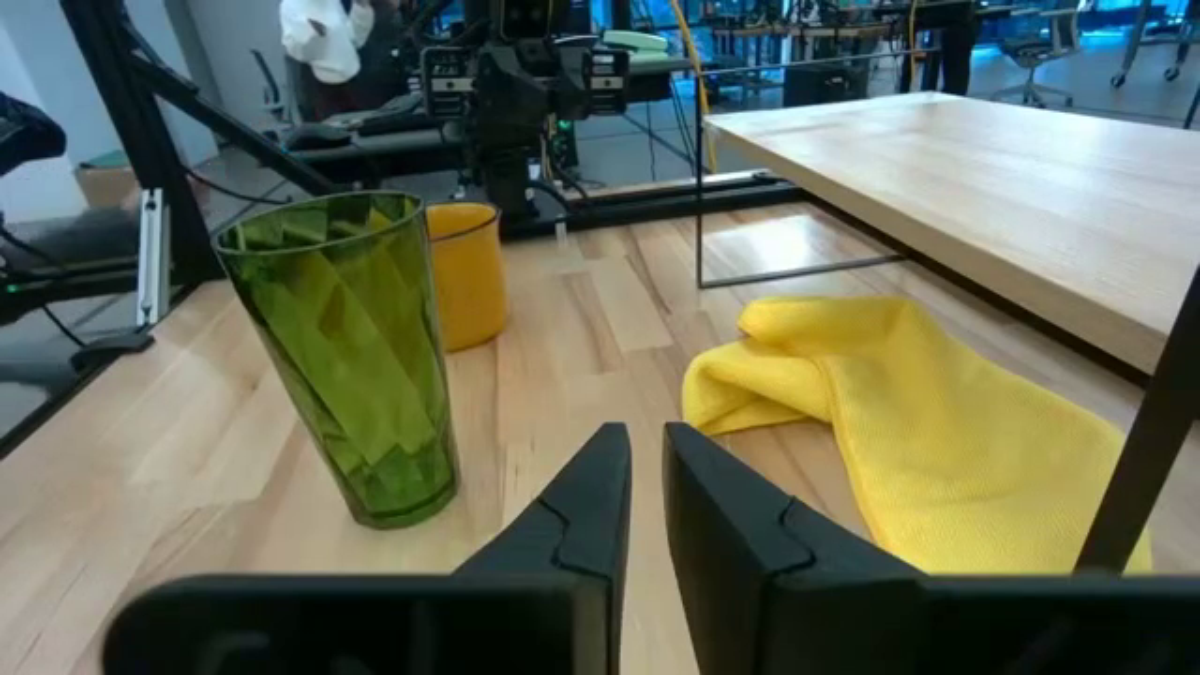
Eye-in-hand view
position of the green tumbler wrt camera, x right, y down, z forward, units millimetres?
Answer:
-106, -32, 237
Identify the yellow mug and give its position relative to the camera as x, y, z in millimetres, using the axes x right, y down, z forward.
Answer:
-104, -23, 469
